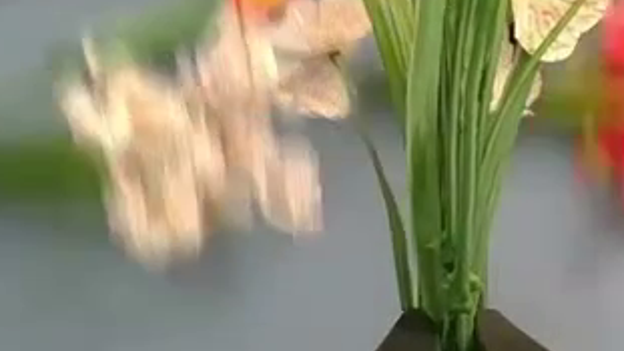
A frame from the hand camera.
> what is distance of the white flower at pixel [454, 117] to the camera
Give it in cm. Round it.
Roughly 11 centimetres from the viewpoint.
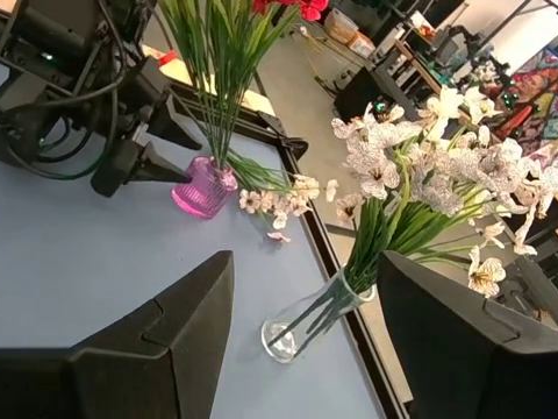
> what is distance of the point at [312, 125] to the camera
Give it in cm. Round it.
Roughly 303 centimetres from the viewpoint.
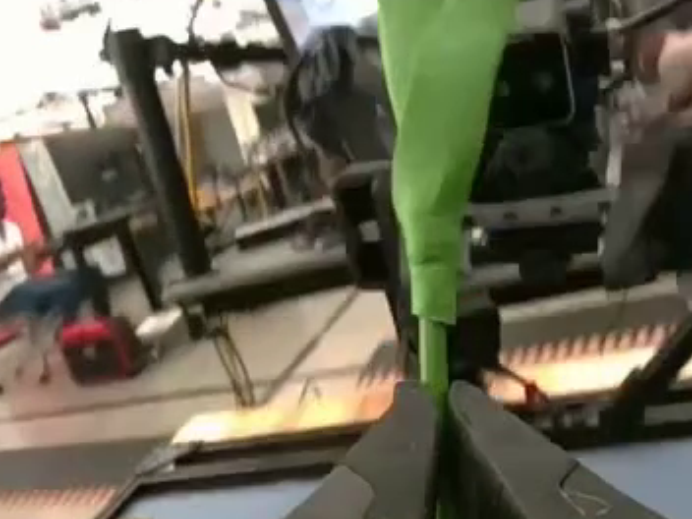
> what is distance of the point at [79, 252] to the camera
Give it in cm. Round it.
Roughly 407 centimetres from the viewpoint.
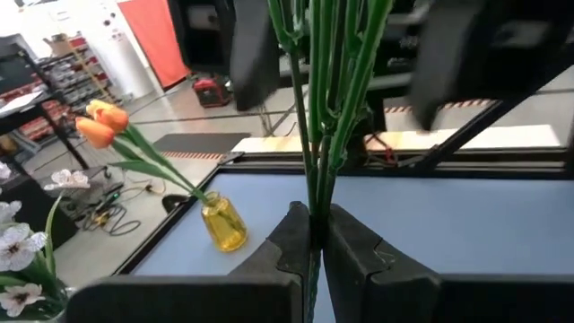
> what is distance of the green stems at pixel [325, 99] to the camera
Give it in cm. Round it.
Roughly 8 centimetres from the viewpoint.
